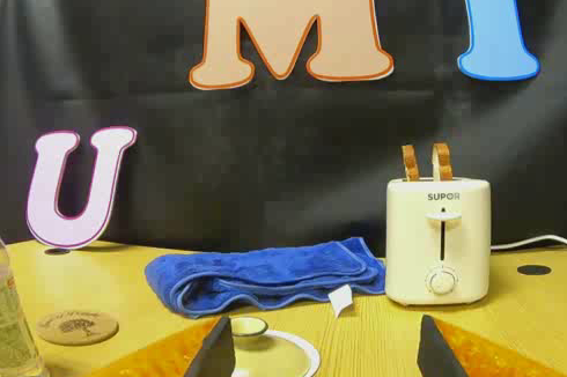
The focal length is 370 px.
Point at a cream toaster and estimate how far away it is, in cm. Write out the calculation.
Position in the image: (439, 238)
Edges: (385, 225), (490, 225)
Span in the image = 490 − 385 = 105 px
Actual span ≈ 13.3 cm
Depth = focal length × actual span ÷ span in the image = 370 × 13.3 ÷ 105 = 46.9 cm
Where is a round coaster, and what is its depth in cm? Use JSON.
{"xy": [78, 326], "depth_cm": 30.2}
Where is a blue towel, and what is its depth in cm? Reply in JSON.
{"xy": [263, 273], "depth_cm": 50.8}
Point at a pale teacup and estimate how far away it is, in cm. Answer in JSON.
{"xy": [266, 375], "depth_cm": 18.5}
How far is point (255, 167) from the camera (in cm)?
71.6
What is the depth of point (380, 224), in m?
0.716
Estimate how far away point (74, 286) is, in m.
0.434
